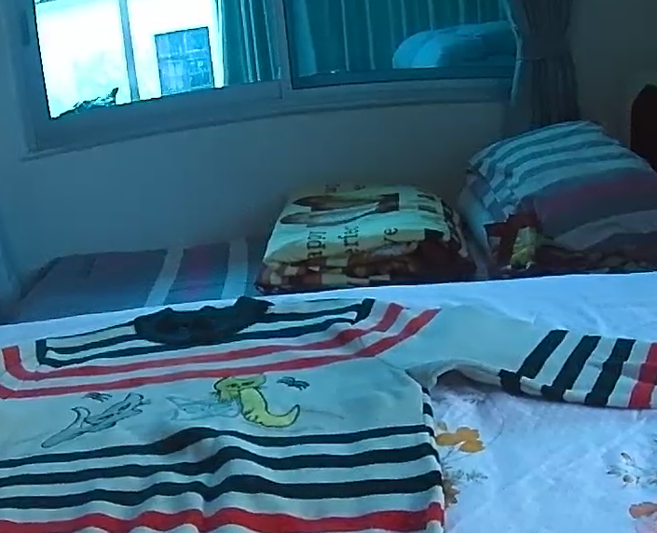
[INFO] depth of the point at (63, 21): 2.20 m
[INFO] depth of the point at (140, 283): 1.90 m
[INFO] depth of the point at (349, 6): 2.30 m
